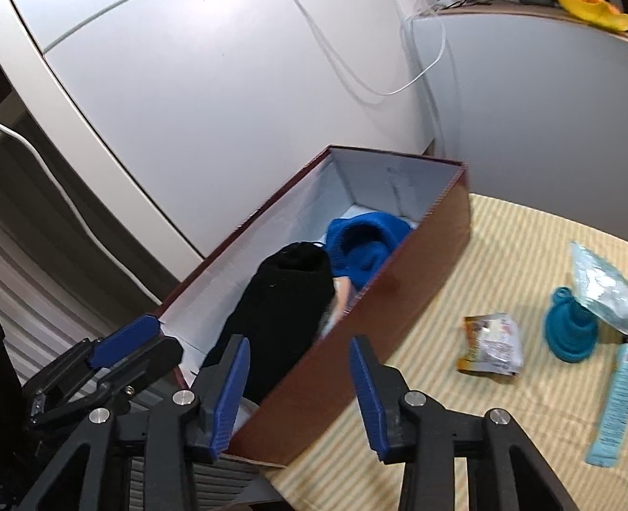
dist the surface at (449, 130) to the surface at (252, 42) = 53.8 cm
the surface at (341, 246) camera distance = 28.8 cm
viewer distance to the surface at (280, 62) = 32.2 cm
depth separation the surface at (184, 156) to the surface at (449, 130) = 34.6 cm
